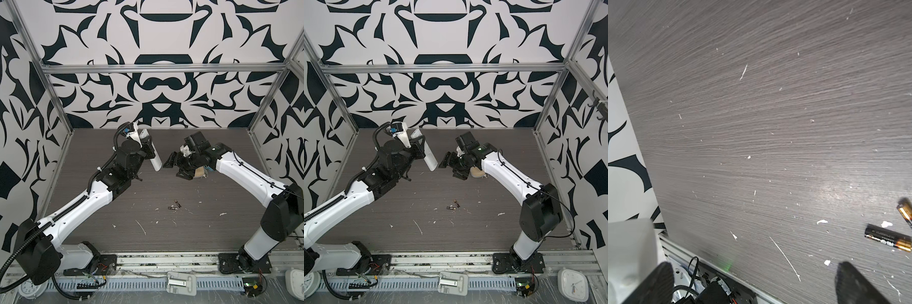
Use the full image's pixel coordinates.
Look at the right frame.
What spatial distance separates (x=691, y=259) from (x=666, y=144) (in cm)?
30.5

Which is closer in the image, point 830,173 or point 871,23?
point 871,23

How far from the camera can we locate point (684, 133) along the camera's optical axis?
42.8cm

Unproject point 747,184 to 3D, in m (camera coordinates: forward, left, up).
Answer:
(0.355, 0.021, -0.051)

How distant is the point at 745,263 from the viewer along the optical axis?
0.432 m

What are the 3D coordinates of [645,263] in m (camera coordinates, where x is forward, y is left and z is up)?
(0.096, 0.051, -0.047)

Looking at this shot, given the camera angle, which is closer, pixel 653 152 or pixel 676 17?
pixel 676 17

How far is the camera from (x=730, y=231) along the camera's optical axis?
432 millimetres

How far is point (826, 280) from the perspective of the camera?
0.314m

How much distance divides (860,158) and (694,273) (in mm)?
513

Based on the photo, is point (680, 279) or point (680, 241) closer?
point (680, 279)

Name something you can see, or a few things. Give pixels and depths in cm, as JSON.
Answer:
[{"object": "tabletop", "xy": [838, 188], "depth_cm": 25.8}, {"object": "batteries", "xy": [889, 238], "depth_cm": 23.2}]

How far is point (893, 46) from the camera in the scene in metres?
0.185

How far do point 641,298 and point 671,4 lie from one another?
1.285 feet

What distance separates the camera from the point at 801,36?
23.0 cm

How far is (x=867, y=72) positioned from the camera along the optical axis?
203mm

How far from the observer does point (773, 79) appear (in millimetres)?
267

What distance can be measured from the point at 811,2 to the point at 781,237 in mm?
300
